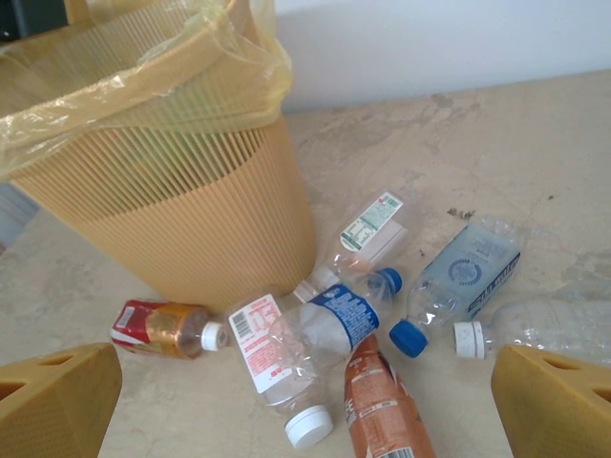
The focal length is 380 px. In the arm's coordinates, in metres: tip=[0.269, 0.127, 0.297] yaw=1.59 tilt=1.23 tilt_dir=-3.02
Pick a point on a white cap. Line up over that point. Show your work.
White cap: pixel (310, 426)
Where the gripper would land: below the image
Gap right in the image ≈ -0.068 m
Gap up in the image ≈ 0.051 m
Image right, in the arm's axes = (cos(yaw), sin(yaw)) = (cos(1.59), sin(1.59)) = (-0.019, 1.000)
Image up, in the arm's axes = (-sin(yaw), cos(yaw)) = (-1.000, -0.019)
Move = gap right × image right + gap up × image up = -0.068 × (-0.019, 1.000) + 0.051 × (-1.000, -0.019) = (-0.050, -0.069) m
Goal = tip + move = (0.269, 0.127) + (-0.050, -0.069) = (0.219, 0.058) m
Distance to move = √((-0.050)² + (-0.069)²) = 0.085 m
Already lined up (within 0.02 m)? 0.085 ≥ 0.02, so no
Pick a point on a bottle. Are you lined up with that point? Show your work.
Bottle: pixel (387, 428)
Where the gripper would land: below the image
Gap right in the image ≈ -0.004 m
Gap up in the image ≈ 0.041 m
Image right, in the arm's axes = (cos(yaw), sin(yaw)) = (cos(1.59), sin(1.59)) = (-0.019, 1.000)
Image up, in the arm's axes = (-sin(yaw), cos(yaw)) = (-1.000, -0.019)
Move = gap right × image right + gap up × image up = -0.004 × (-0.019, 1.000) + 0.041 × (-1.000, -0.019) = (-0.041, -0.005) m
Goal = tip + move = (0.269, 0.127) + (-0.041, -0.005) = (0.228, 0.122) m
Distance to move = √((-0.041)² + (-0.005)²) = 0.041 m
Lined up (within 0.02 m)? 0.041 ≥ 0.02, so no
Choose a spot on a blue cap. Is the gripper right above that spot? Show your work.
Blue cap: pixel (408, 338)
Where the gripper would land: below the image
Gap right in the image ≈ 0.023 m
Gap up in the image ≈ 0.118 m
Image right, in the arm's axes = (cos(yaw), sin(yaw)) = (cos(1.59), sin(1.59)) = (-0.019, 1.000)
Image up, in the arm's axes = (-sin(yaw), cos(yaw)) = (-1.000, -0.019)
Move = gap right × image right + gap up × image up = 0.023 × (-0.019, 1.000) + 0.118 × (-1.000, -0.019) = (-0.118, 0.021) m
Goal = tip + move = (0.269, 0.127) + (-0.118, 0.021) = (0.151, 0.148) m
Distance to move = √((-0.118)² + 0.021²) = 0.120 m
Lined up (within 0.02 m)? 0.120 ≥ 0.02, so no
